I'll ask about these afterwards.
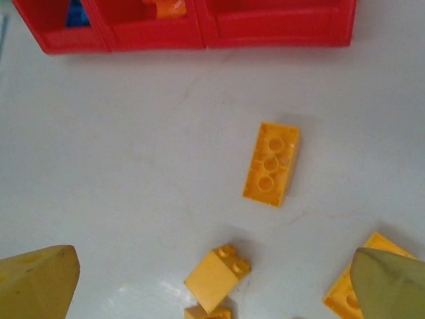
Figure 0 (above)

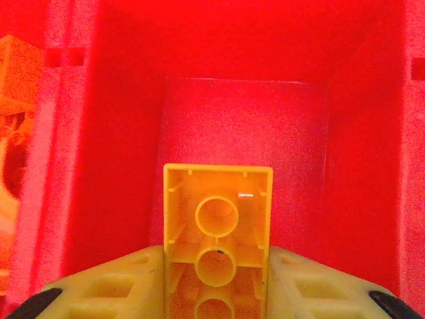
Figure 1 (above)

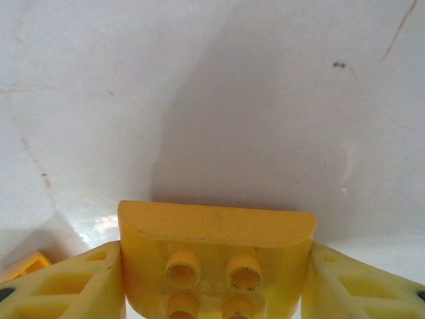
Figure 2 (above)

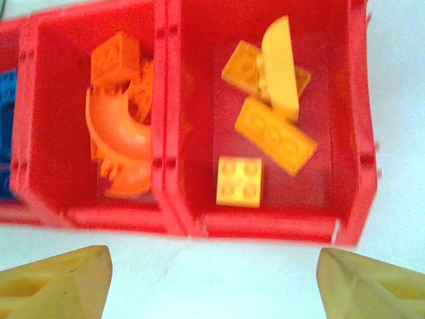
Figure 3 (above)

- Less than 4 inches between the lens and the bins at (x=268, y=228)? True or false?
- false
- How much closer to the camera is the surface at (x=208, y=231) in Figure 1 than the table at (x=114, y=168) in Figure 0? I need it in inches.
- 8.9 inches
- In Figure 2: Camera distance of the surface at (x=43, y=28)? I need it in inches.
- 3.4 inches
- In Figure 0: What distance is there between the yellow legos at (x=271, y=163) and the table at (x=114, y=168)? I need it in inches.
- 7.3 inches
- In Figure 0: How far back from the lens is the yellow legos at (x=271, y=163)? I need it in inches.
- 8.6 inches
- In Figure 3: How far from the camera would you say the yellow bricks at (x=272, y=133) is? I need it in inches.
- 8.4 inches
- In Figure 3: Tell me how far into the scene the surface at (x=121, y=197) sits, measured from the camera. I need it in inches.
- 10.3 inches
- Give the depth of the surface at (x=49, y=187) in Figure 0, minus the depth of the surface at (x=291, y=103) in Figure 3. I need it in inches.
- 6.8 inches
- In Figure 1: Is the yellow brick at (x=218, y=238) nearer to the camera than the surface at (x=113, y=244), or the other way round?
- the yellow brick at (x=218, y=238)
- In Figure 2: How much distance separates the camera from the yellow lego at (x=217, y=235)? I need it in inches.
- 3.0 inches
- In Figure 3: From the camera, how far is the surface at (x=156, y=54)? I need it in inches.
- 7.3 inches
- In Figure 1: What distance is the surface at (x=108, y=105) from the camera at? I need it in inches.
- 4.3 inches
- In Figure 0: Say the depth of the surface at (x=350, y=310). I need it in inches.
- 7.5 inches
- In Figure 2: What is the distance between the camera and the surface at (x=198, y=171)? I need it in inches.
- 3.8 inches
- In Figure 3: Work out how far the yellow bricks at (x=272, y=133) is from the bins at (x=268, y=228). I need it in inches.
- 2.8 inches
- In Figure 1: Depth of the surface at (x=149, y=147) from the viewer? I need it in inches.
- 6.0 inches
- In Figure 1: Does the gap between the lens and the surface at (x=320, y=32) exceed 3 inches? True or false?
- true
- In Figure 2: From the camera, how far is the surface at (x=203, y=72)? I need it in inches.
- 3.4 inches
